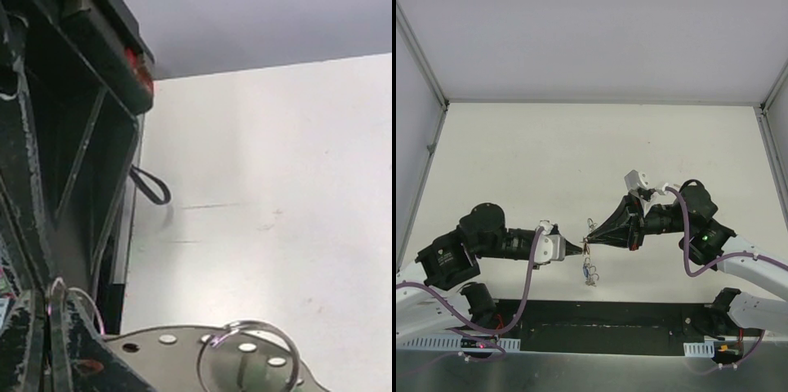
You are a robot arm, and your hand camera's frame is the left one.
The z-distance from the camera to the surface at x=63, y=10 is 17.3 cm.
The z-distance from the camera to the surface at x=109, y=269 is 52.8 cm.
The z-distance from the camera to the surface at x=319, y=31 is 78.6 cm.
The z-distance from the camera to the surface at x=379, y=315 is 47.6 cm.
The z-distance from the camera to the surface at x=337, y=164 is 59.8 cm.
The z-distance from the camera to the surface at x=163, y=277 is 51.6 cm.
